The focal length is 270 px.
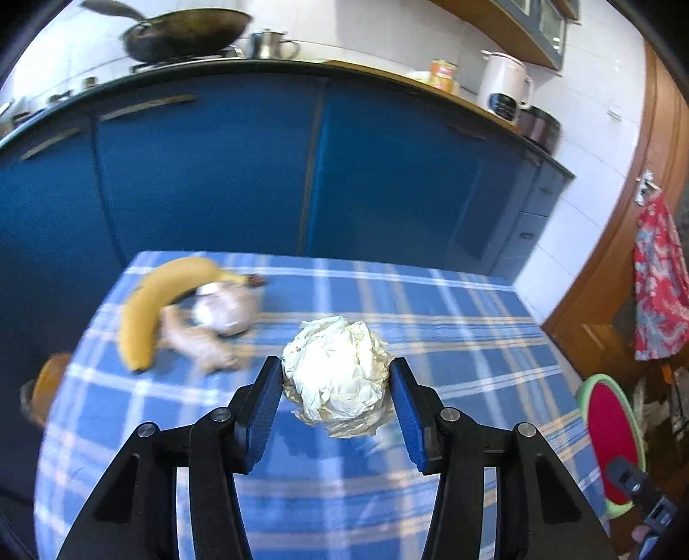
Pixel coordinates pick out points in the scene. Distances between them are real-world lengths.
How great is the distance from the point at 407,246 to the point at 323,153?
14.27 inches

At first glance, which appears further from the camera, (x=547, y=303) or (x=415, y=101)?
(x=547, y=303)

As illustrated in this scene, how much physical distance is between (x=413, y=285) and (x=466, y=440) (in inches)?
10.25

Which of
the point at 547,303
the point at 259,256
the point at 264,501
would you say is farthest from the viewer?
the point at 547,303

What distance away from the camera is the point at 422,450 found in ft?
0.207

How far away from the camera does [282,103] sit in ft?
1.102

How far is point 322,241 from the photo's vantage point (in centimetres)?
56.6

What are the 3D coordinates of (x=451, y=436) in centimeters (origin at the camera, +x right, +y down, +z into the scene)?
(3.3, 4.1, 6.4)

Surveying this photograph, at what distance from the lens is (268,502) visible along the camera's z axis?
0.418ft

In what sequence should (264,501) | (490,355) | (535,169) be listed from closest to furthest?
(264,501)
(490,355)
(535,169)

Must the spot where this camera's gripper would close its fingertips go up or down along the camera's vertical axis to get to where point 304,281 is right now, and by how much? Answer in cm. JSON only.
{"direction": "up", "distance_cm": 4.8}

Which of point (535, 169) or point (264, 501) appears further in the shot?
point (535, 169)

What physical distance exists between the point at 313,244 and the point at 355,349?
0.481m

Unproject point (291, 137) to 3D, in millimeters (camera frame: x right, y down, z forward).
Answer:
(-78, -263, 385)

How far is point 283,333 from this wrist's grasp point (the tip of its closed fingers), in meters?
0.112

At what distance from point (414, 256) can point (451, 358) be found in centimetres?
53.8

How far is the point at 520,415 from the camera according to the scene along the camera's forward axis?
0.193m

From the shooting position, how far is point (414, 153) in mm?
494

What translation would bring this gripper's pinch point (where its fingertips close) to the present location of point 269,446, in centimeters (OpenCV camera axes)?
(-4.7, 7.0, 2.7)

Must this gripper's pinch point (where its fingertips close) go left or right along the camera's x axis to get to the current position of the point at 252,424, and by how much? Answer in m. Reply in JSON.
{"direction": "left", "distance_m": 0.026}

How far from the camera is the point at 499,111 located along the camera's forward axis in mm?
612

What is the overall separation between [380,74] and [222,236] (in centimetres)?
41.4

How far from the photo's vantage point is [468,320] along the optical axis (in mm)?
281

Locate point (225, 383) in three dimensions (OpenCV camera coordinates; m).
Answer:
(-0.088, 0.069, 0.186)

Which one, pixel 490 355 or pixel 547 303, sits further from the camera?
pixel 547 303

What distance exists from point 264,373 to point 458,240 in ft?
2.687

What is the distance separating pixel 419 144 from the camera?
48.1 centimetres
